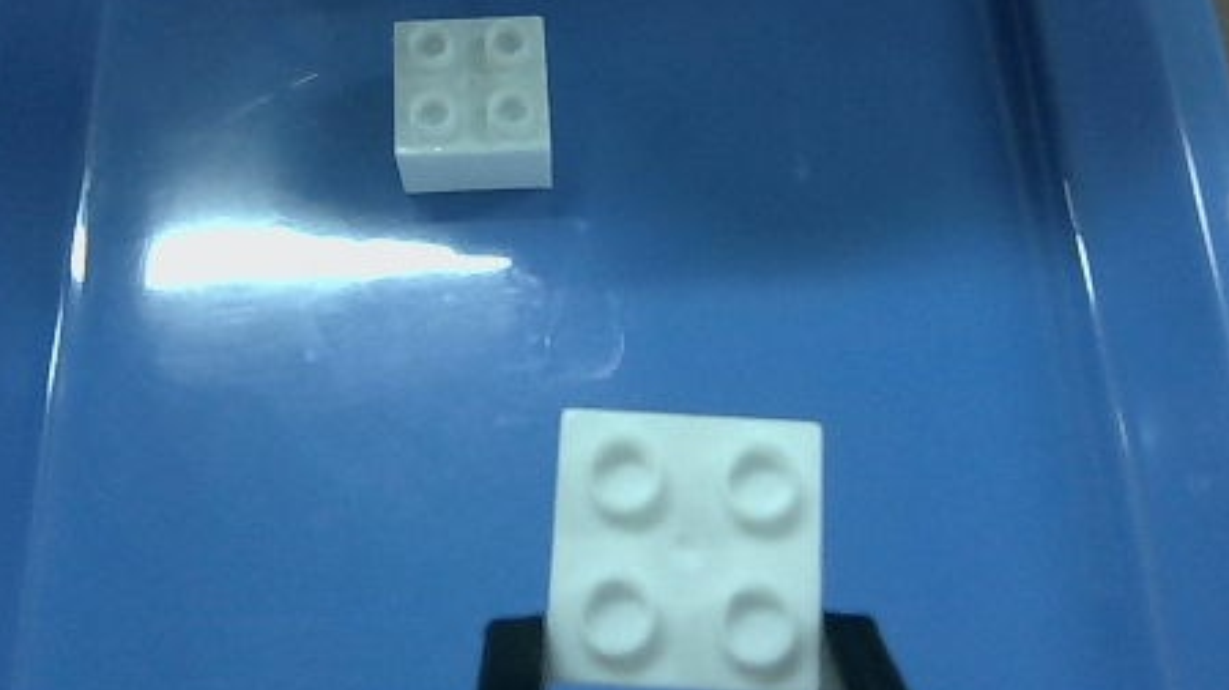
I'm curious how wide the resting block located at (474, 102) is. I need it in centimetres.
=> My estimate is 3.1 centimetres.
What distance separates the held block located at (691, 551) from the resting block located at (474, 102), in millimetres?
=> Close to 134 millimetres.
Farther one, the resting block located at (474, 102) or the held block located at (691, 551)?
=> The resting block is the farther one.
